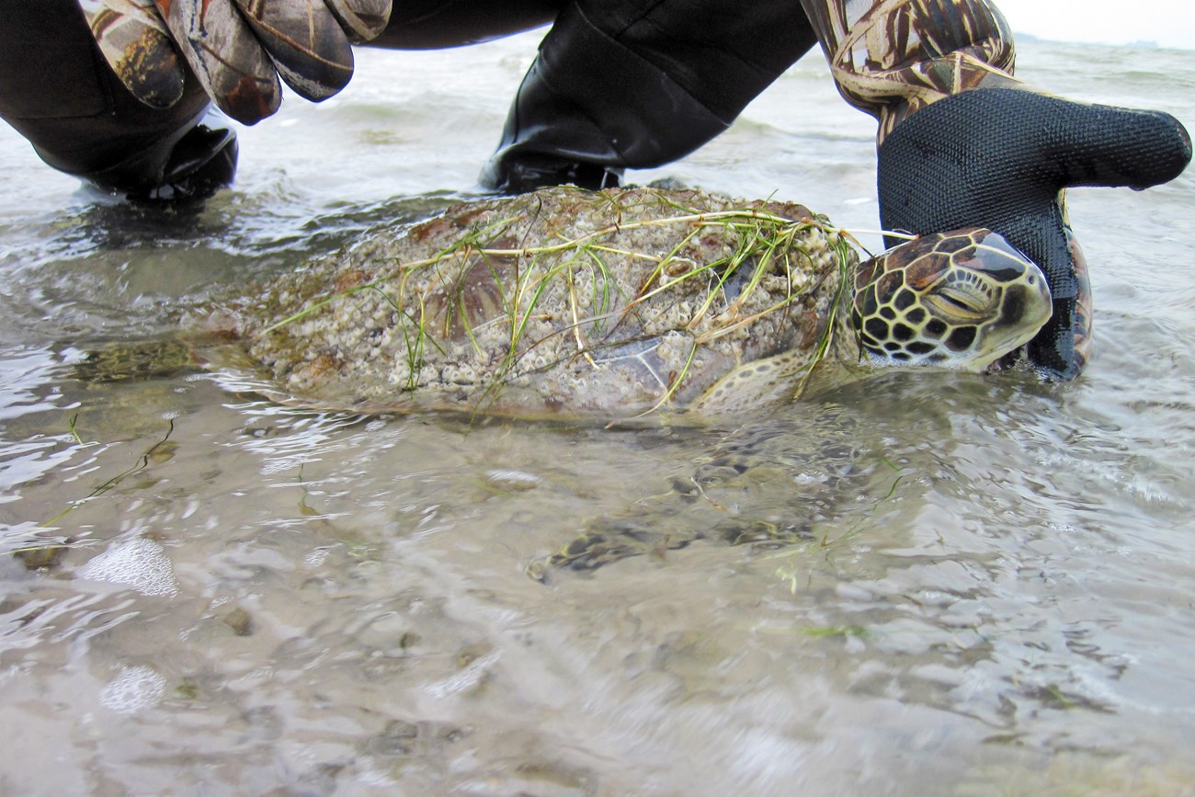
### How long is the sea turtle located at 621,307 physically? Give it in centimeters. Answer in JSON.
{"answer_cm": 51.0}

